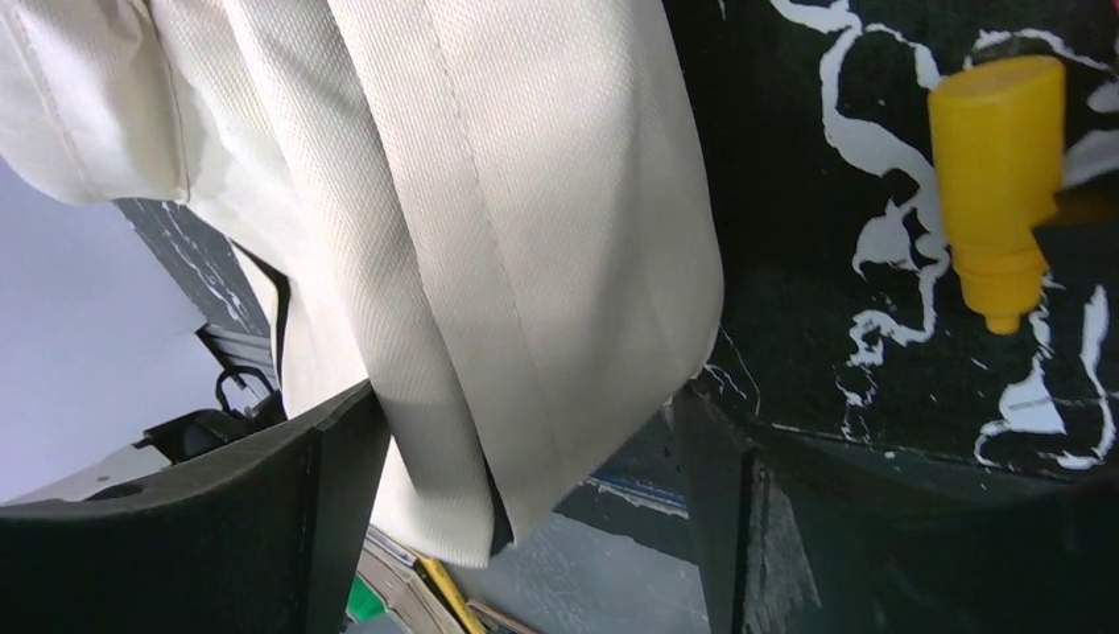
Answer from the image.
1. Measure longest side of the yellow-capped marker at 996,105. No need to be exact. Write numbers in words.
Six centimetres
